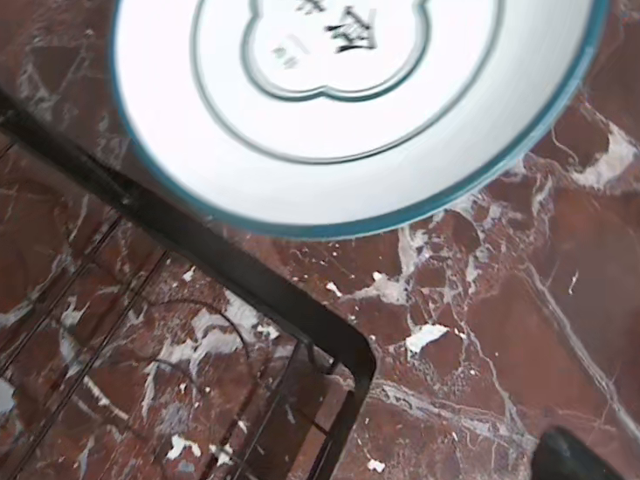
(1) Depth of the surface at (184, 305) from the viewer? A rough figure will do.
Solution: 359 mm
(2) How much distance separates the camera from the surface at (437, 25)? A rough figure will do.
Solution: 232 mm
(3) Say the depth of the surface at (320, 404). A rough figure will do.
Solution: 352 mm
